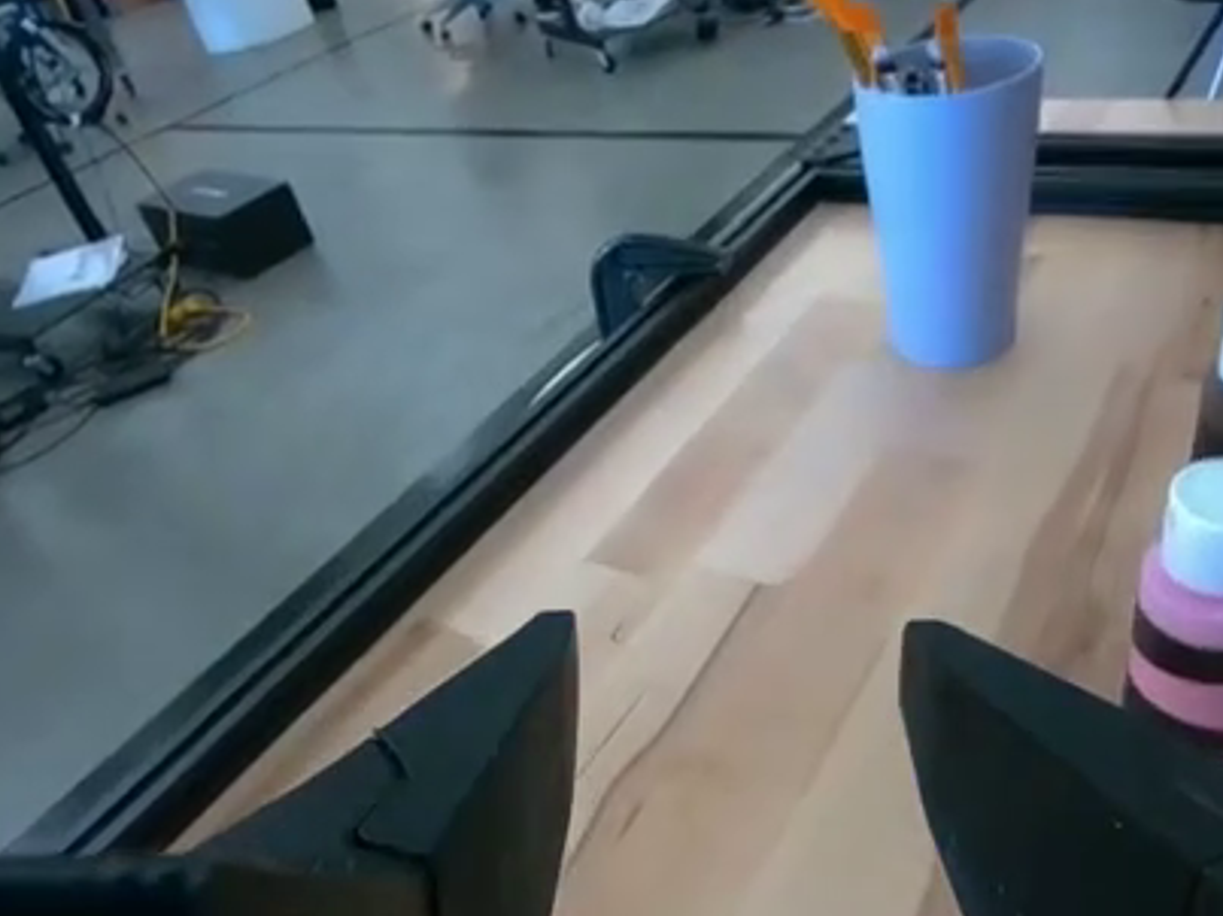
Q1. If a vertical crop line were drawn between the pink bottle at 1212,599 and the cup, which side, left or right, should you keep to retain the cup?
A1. Left.

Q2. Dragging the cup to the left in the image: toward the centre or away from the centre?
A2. Toward the centre.

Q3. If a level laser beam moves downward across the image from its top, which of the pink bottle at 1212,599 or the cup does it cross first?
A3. The cup.

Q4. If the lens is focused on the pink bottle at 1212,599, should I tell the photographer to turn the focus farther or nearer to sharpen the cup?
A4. Farther.

